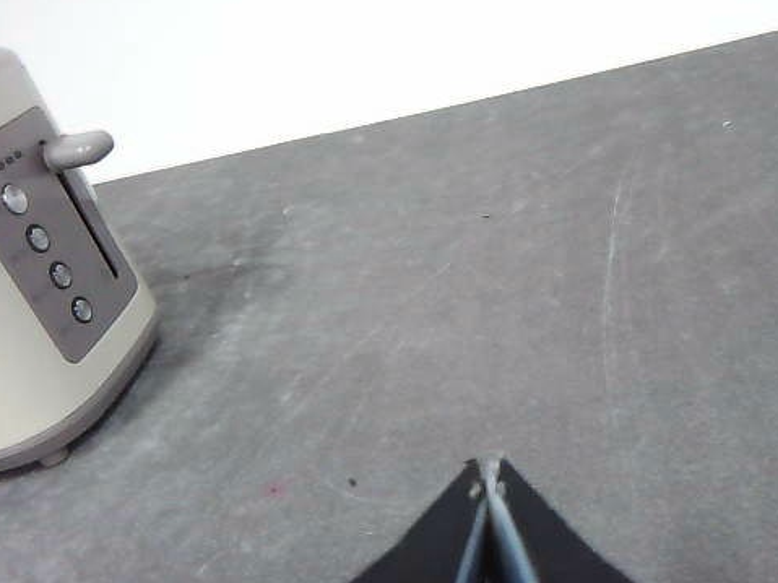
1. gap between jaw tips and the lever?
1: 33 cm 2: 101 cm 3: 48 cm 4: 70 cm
1
